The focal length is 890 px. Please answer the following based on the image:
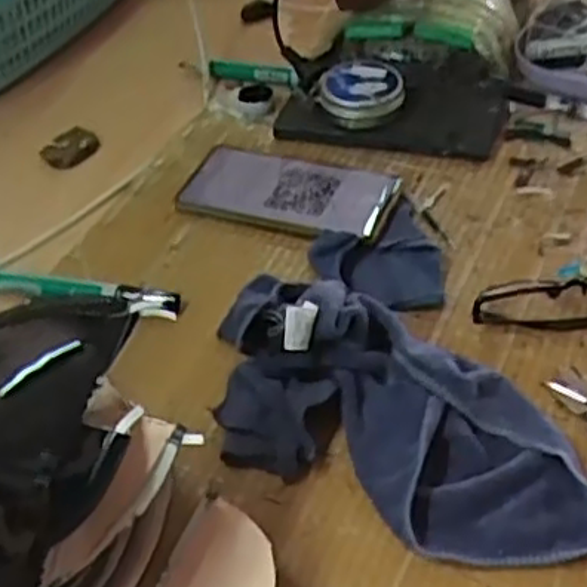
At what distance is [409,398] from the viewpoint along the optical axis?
1.693ft

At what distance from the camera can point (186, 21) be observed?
2.823 feet

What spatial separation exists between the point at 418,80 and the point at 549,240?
20.4 cm

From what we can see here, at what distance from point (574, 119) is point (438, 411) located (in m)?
0.350

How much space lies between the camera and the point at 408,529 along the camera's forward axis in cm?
46.7

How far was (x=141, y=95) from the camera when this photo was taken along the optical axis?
2.811 feet

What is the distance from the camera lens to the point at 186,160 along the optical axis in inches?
30.36

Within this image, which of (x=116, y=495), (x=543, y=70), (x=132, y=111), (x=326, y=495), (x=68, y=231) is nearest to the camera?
(x=116, y=495)

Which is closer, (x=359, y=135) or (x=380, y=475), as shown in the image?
(x=380, y=475)

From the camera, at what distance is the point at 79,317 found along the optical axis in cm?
41.2

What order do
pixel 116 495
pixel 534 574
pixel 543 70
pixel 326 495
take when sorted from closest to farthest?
pixel 116 495 → pixel 534 574 → pixel 326 495 → pixel 543 70

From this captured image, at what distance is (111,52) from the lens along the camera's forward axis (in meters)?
0.856

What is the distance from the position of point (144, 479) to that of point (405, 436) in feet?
0.554

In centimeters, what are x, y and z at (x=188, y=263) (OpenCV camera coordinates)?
(-7.6, -2.2, 66.0)

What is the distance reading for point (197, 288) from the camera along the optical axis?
636 millimetres

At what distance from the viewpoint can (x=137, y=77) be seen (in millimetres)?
857

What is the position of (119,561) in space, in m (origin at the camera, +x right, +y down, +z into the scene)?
(-0.081, 0.125, 0.411)

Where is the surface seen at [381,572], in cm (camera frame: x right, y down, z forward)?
(4.7, 14.8, 46.1)

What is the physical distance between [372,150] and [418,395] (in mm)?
270

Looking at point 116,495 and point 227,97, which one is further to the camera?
point 227,97

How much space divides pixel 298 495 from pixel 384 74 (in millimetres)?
389

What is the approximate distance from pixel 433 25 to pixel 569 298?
297 mm

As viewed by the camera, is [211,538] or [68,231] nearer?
[211,538]
